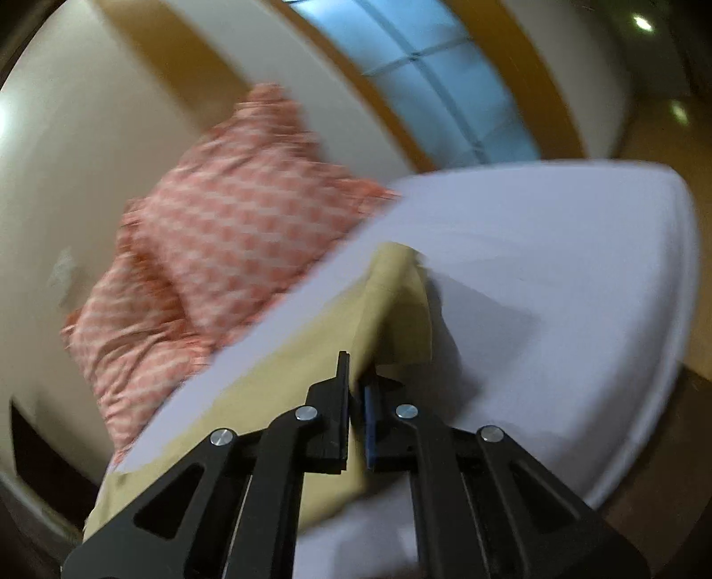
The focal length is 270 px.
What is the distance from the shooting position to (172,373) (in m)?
0.46

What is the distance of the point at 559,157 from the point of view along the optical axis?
1.00 metres

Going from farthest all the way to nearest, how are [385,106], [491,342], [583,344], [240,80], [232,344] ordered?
[385,106] > [240,80] > [232,344] > [491,342] > [583,344]

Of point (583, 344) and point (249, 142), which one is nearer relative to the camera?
point (583, 344)

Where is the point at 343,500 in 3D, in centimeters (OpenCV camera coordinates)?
(-0.6, 10.9, 11.1)

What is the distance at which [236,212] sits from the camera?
1.354ft

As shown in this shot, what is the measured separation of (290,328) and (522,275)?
10.07 inches

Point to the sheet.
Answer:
(556,290)

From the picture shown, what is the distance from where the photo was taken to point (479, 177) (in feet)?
0.99

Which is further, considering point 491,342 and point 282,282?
point 282,282

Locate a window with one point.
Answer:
[445,84]

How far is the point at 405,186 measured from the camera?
1.605 feet

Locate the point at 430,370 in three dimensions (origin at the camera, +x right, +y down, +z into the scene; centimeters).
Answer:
(4.3, 4.6, 14.7)

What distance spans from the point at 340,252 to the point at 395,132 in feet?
1.43

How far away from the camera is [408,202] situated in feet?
1.29

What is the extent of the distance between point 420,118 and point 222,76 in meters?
0.87

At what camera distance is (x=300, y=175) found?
0.44 metres

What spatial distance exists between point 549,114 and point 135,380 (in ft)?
6.08

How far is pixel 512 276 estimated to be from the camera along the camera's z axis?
0.509ft
